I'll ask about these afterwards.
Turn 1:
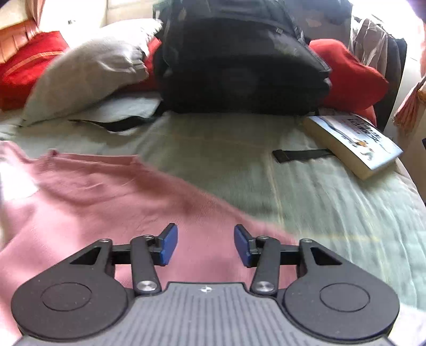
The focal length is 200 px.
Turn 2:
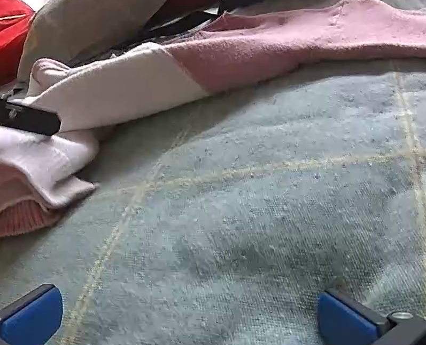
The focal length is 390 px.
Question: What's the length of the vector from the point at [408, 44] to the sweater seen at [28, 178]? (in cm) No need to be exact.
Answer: 29 cm

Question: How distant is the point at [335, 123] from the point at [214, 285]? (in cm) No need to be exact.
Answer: 13 cm

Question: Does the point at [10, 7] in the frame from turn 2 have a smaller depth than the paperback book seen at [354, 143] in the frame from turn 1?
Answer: No

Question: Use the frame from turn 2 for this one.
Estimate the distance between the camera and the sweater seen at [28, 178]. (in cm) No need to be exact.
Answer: 22 cm

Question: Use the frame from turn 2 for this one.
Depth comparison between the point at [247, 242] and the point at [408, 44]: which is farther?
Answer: The point at [408, 44]

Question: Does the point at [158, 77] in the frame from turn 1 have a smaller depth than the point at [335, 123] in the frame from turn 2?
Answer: No

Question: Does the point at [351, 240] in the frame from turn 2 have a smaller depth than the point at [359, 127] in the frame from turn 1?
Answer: Yes

